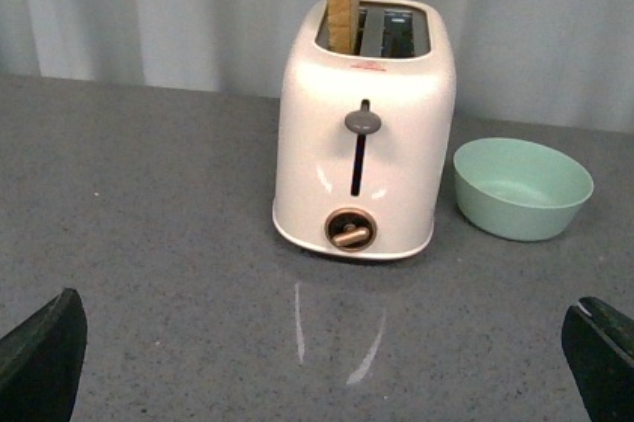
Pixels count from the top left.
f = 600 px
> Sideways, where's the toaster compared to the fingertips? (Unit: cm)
5.6 cm right.
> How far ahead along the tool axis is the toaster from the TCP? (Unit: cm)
Approx. 28.3 cm.
